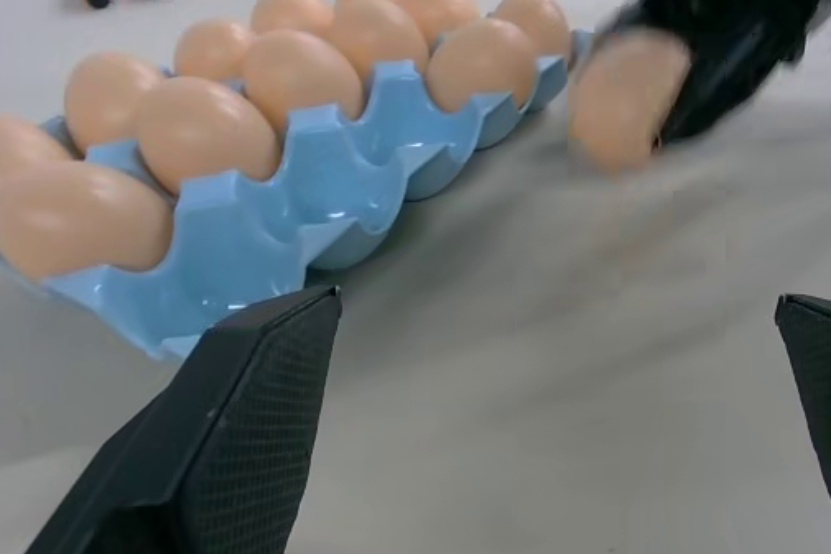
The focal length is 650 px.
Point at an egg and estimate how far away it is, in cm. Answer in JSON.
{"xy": [107, 84], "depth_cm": 21.7}
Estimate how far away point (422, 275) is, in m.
0.22
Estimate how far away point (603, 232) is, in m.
0.24
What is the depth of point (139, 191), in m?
0.19
